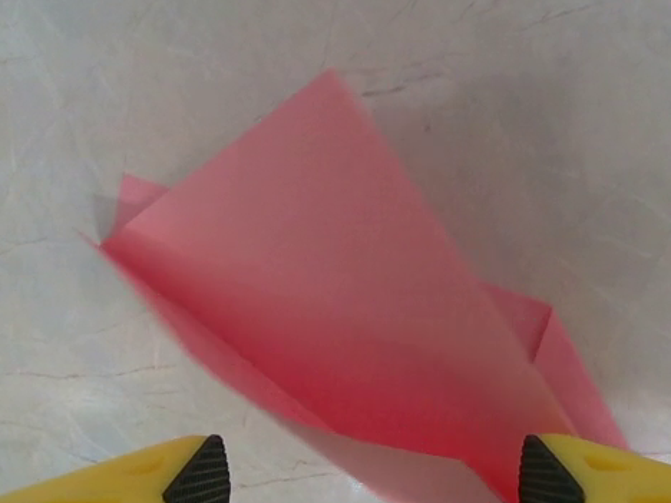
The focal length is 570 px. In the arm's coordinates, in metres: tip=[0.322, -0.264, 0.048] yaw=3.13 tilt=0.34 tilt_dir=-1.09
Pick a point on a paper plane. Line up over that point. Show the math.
Paper plane: pixel (347, 321)
Where the gripper would land: (394, 392)
Offset right in the image ≈ -0.009 m
Offset up in the image ≈ 0.015 m
Image right, in the arm's axes = (cos(yaw), sin(yaw)) = (cos(3.13), sin(3.13)) = (-1.000, 0.012)
Image up, in the arm's axes = (-sin(yaw), cos(yaw)) = (-0.012, -1.000)
Move = offset right × image right + offset up × image up = -0.009 × (-1.000, 0.012) + 0.015 × (-0.012, -1.000) = (0.009, -0.015) m
Goal = tip + move = (0.322, -0.264) + (0.009, -0.015) = (0.331, -0.279) m
Distance to move = √(0.009² + (-0.015)²) = 0.017 m
Lined up to begin with (within 0.02 m)? 0.017 < 0.02, so yes
